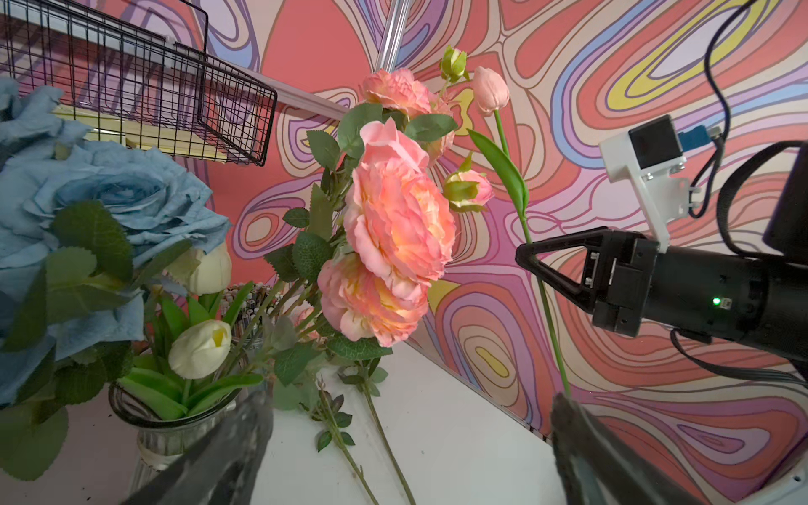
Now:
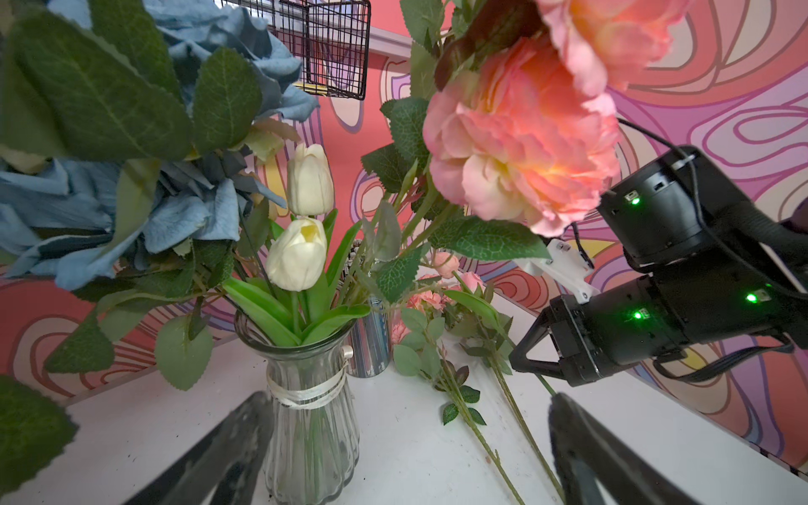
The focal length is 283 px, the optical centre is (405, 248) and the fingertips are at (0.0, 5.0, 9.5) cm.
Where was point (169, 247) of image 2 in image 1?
[71, 354]
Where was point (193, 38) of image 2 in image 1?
[146, 227]
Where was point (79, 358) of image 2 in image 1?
out of view
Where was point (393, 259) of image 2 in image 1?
[287, 349]
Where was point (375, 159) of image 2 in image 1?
[276, 258]
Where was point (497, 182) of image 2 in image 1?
[360, 324]
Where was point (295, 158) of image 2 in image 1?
[200, 258]
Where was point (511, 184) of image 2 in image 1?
[368, 326]
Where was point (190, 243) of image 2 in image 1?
[95, 353]
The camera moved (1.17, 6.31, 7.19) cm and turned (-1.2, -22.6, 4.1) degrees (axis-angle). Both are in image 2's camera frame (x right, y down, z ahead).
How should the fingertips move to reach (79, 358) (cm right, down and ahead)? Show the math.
In image 1: out of view, so can't triangulate
Depth ~ 13.2 cm
Right of the camera ~ -15.3 cm
Down from the camera ~ 4.8 cm
Offset = (right, down, depth) - fingertips = (-15.3, 4.8, 13.2) - (0.0, 5.0, 9.5) = (-15.3, -0.2, 3.7) cm
If I closed now, would that point be between the fingertips? no
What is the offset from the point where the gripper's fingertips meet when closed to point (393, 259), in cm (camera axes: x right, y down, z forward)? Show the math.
In image 1: (287, 349)
Lens distortion: small, but non-square pixels can throw off triangulation
Depth ~ 15.5 cm
Right of the camera = (x - centre x) * depth / focal length = (393 - 405) * 15.5 / 283 = -0.7 cm
Down from the camera = (y - centre y) * depth / focal length = (259 - 248) * 15.5 / 283 = 0.6 cm
Offset = (right, down, depth) - fingertips = (-0.7, 0.6, 15.5) - (0.0, 5.0, 9.5) = (-0.7, -4.4, 6.0) cm
If I closed now, would that point be between the fingertips? no
